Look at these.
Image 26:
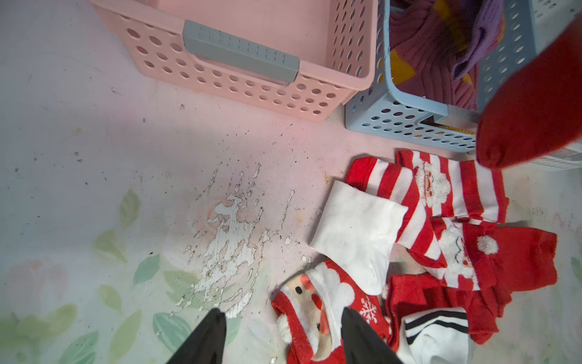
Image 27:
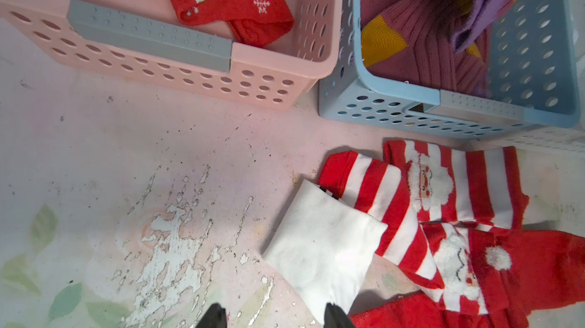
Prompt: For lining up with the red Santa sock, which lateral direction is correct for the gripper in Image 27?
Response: Right

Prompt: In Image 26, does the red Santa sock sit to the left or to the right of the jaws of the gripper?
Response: Right

